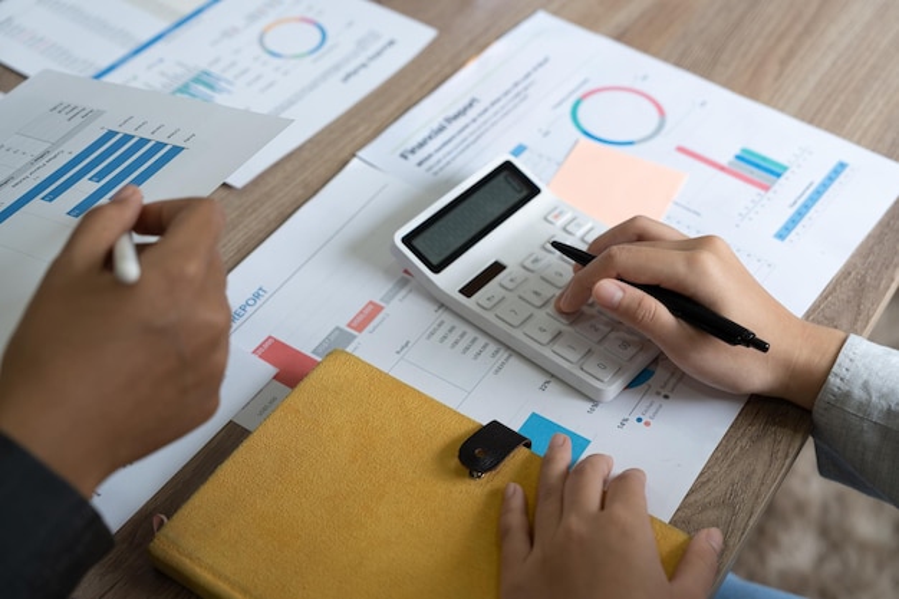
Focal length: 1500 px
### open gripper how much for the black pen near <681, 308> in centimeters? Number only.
1.0

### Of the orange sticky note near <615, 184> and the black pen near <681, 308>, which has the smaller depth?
black pen

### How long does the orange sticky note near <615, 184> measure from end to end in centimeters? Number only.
7.2

